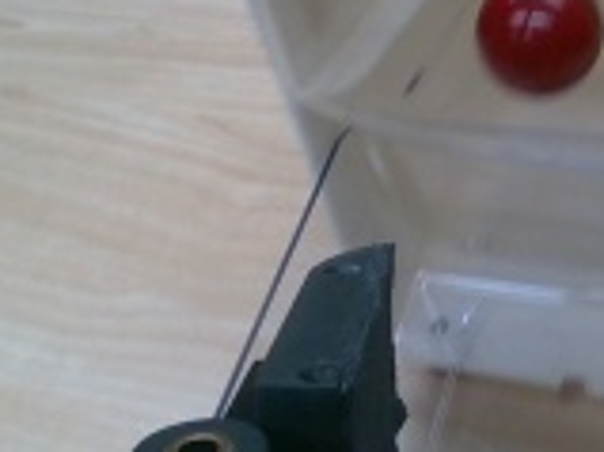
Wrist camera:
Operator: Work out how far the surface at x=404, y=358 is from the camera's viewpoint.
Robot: About 248 mm
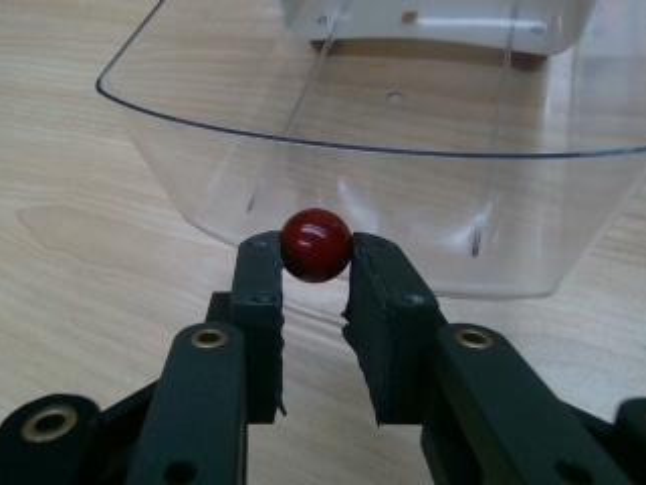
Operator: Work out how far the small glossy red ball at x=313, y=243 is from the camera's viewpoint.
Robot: About 101 mm
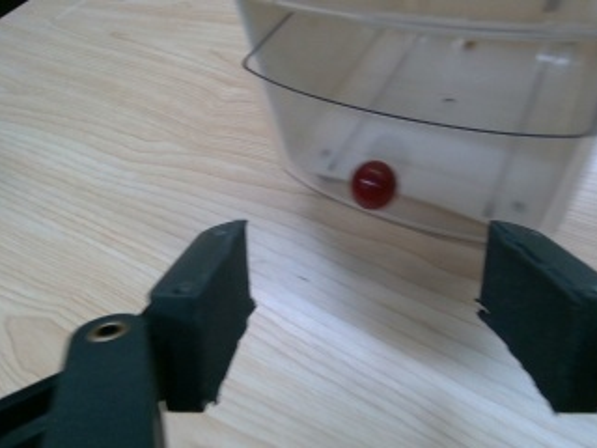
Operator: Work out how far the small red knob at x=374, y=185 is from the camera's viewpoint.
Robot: About 176 mm
